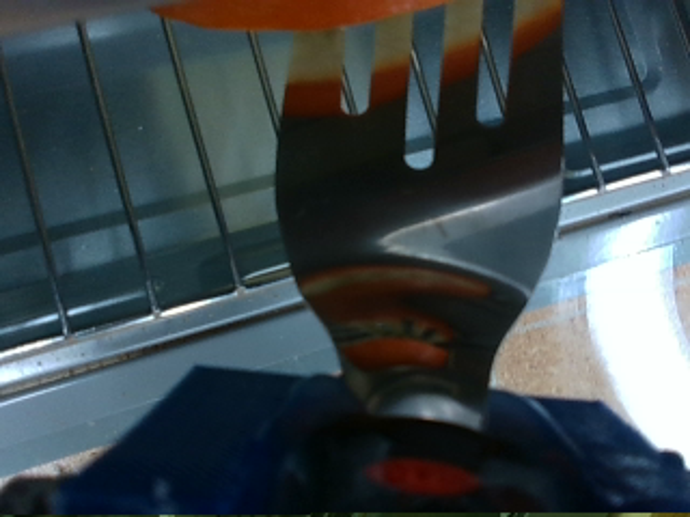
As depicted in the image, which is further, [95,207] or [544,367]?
[544,367]

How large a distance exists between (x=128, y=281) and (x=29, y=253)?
31 mm

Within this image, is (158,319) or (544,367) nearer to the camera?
(158,319)

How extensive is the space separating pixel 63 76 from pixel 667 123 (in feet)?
0.642

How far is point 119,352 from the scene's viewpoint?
18.6cm

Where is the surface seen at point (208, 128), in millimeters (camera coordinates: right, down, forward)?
(-46, -40, 205)

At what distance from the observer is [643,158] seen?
0.725 ft

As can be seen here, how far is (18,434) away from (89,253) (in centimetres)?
5.5

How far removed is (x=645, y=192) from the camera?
0.706 feet

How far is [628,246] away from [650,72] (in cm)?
6.2

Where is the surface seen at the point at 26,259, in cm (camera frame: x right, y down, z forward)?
(-9.5, 0.1, 19.3)

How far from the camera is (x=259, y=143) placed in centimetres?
20.7

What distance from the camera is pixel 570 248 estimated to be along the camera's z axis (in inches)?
8.64

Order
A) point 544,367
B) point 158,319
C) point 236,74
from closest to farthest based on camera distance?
point 158,319, point 236,74, point 544,367

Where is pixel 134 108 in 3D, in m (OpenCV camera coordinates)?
(-0.068, -0.046, 0.204)

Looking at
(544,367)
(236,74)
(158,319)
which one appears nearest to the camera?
(158,319)

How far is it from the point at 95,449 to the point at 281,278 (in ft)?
0.245

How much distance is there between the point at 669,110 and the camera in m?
0.227

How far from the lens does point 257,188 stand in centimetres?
20.4

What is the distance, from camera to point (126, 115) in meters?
0.203

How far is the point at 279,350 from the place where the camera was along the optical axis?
0.669 feet

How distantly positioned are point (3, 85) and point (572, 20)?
18.4 cm

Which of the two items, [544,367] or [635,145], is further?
[544,367]
